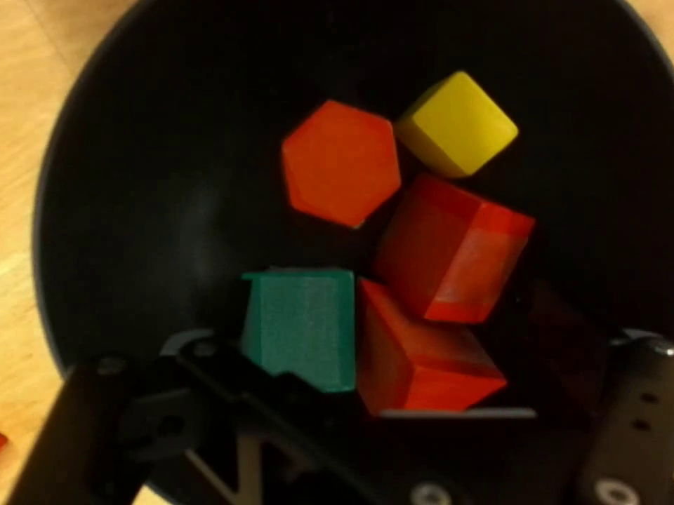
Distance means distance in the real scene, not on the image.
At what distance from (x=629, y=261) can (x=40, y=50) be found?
202 millimetres

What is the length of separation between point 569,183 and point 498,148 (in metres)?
0.03

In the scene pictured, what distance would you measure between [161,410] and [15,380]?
0.13m

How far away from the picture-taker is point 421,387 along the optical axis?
0.15 meters

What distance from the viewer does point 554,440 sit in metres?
0.09

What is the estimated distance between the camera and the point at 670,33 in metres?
0.19

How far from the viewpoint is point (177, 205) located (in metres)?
0.17

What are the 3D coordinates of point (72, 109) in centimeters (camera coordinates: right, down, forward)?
(-6.1, -3.3, 11.6)

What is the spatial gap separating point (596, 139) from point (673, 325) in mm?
57

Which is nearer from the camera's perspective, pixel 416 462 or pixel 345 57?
pixel 416 462

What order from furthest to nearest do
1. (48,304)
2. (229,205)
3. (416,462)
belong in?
(229,205), (48,304), (416,462)

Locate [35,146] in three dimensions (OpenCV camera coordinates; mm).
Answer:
(-108, -38, 178)

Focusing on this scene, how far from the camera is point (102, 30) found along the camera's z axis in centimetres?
17.2

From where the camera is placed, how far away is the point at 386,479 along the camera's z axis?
0.07 meters

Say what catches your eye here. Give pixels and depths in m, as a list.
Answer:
- red block (419, 365): 0.147 m
- green block (302, 323): 0.165 m

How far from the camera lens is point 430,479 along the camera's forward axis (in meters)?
0.07

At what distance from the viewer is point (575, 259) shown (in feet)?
0.56

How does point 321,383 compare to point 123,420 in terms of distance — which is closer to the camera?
point 123,420
